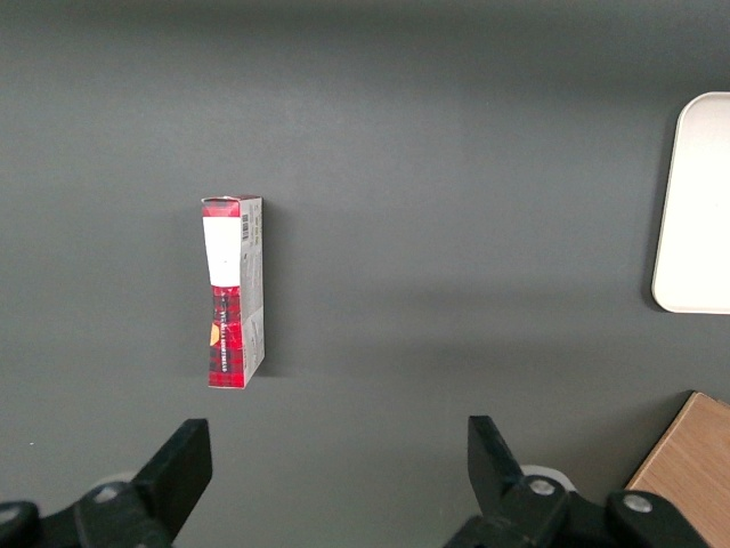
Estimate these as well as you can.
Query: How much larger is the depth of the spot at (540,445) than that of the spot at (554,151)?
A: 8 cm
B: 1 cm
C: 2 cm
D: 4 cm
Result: A
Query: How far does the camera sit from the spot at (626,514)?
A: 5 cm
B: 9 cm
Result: B
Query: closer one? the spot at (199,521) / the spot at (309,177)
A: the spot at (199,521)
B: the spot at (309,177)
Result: B
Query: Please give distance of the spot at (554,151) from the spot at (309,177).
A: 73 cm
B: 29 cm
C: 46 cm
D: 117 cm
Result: B
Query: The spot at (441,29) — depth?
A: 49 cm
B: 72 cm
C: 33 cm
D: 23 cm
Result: A
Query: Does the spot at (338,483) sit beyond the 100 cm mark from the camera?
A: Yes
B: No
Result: B
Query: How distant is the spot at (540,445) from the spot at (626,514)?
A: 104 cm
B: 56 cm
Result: B
